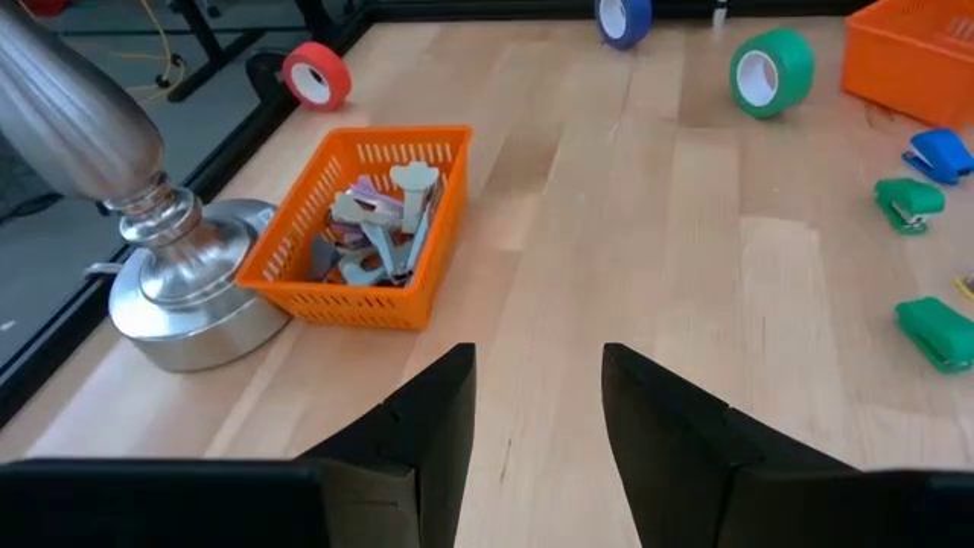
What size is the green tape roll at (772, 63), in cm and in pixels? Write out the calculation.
Real size ≈ 5.9 cm
Opposite edges: (759, 35), (785, 108)
Apparent size = √((785 − 759)² + (108 − 35)²) = 77 px
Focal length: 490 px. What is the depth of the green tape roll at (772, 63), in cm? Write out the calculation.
Depth = focal length × real size ÷ apparent size = 490 × 5.9 ÷ 77 = 37.5 cm
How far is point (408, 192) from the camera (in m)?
0.346
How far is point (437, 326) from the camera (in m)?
0.312
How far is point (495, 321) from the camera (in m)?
0.309
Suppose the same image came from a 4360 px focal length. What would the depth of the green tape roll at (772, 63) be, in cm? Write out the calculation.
Depth = focal length × real size ÷ apparent size = 4360 × 5.9 ÷ 77 = 334.1 cm
